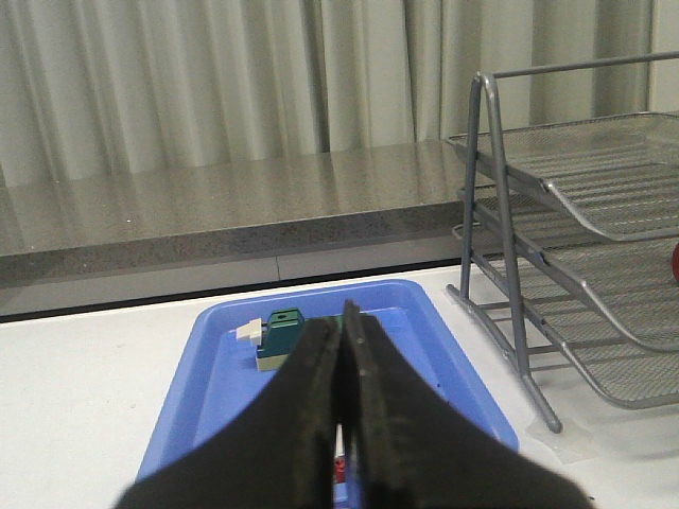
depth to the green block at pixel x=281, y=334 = 51.5 centimeters.
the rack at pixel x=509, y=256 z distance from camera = 44.4 centimeters.
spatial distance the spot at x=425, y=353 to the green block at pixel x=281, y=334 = 14.4 centimeters.
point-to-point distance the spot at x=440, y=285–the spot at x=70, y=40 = 99.1 centimeters.
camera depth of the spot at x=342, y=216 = 71.3 centimeters.
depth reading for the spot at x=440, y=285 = 68.2 centimeters.
